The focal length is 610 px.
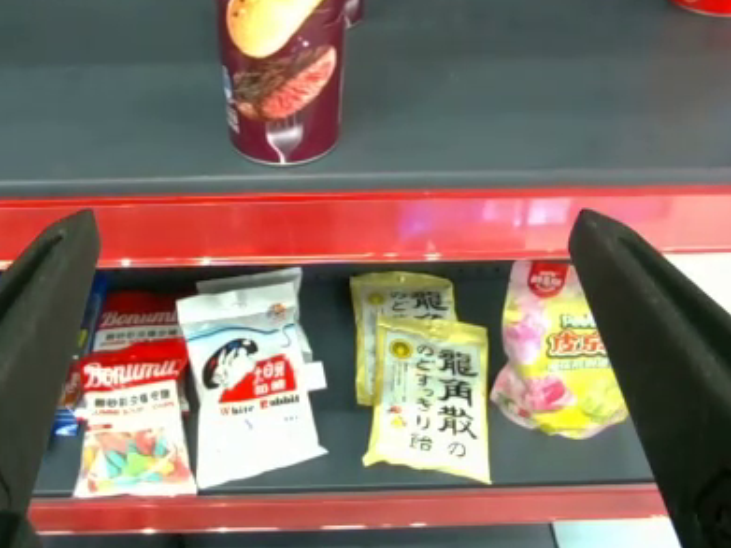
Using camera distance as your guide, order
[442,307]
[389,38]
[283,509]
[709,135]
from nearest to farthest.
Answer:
[709,135]
[389,38]
[283,509]
[442,307]

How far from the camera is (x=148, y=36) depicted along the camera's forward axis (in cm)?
44.7

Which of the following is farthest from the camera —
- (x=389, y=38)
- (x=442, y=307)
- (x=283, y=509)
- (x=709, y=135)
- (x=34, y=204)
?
(x=442, y=307)

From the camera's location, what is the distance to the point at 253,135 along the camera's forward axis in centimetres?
32.2

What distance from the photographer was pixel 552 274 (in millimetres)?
623

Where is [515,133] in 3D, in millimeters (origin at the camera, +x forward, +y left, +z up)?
(374, -86, 82)

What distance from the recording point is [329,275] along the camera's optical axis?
82.3cm

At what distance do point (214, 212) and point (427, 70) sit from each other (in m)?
0.19

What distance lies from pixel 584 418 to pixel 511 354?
111mm

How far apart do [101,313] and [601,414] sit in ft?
1.92

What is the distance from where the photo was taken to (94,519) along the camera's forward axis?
0.62m

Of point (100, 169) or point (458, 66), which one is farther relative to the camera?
point (458, 66)

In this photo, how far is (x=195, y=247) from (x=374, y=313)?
454 millimetres

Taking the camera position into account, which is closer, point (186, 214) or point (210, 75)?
point (186, 214)

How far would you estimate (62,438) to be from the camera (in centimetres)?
64.8

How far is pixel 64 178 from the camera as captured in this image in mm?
317

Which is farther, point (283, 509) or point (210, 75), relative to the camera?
point (283, 509)

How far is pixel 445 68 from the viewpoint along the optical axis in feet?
1.40

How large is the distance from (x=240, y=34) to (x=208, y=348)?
463 mm

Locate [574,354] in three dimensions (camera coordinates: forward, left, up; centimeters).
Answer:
(64.8, -20.3, -7.9)

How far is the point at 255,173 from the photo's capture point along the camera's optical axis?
0.33 metres

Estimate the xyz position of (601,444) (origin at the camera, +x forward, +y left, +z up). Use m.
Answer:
(0.719, -0.252, -0.185)

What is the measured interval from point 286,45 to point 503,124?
15.2 cm
